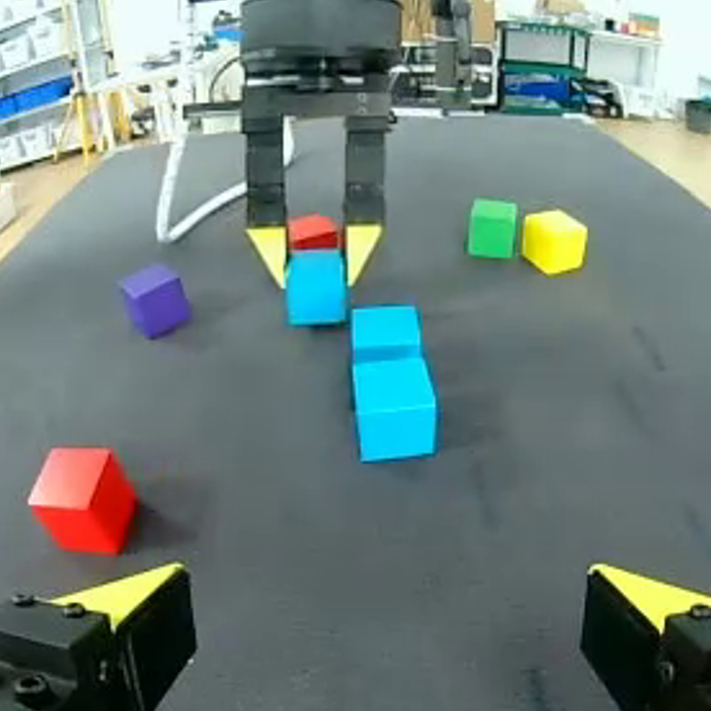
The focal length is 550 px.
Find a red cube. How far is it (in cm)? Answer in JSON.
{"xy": [78, 498], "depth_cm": 16.8}
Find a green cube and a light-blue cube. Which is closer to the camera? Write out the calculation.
Green cube: pixel (490, 235), depth ≈ 35.1 cm
Light-blue cube: pixel (395, 390), depth ≈ 21.5 cm
Compare the depths: 21.5 < 35.1
Answer: light-blue cube
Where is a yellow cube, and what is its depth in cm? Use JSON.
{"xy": [555, 240], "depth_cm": 32.9}
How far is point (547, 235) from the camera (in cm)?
33.2
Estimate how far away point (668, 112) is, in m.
3.740
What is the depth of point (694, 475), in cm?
21.3
